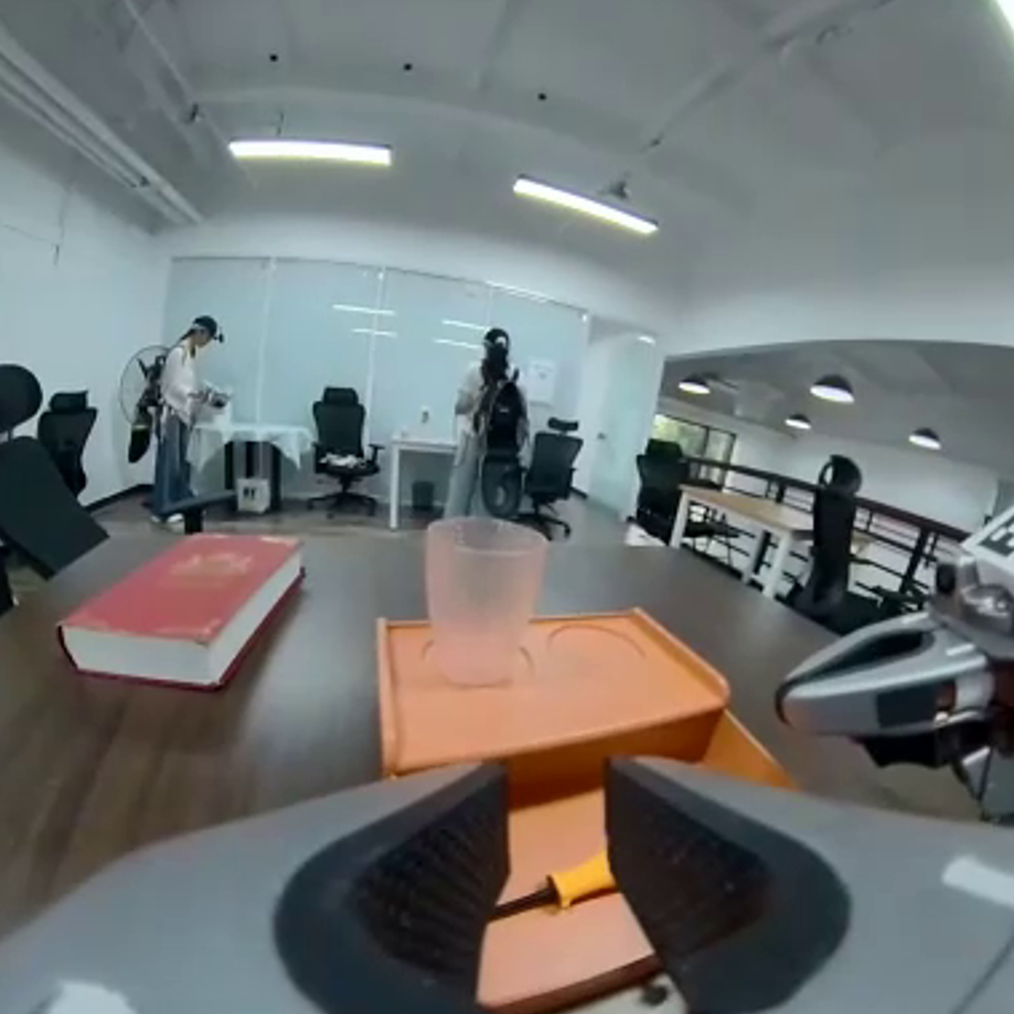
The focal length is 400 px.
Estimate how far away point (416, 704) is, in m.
0.228
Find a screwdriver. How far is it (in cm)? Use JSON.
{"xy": [592, 878], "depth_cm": 18.7}
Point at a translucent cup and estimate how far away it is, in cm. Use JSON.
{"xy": [485, 565], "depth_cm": 22.3}
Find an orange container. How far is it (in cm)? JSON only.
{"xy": [597, 688], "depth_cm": 27.6}
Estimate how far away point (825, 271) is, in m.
2.305
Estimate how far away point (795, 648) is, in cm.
53.9
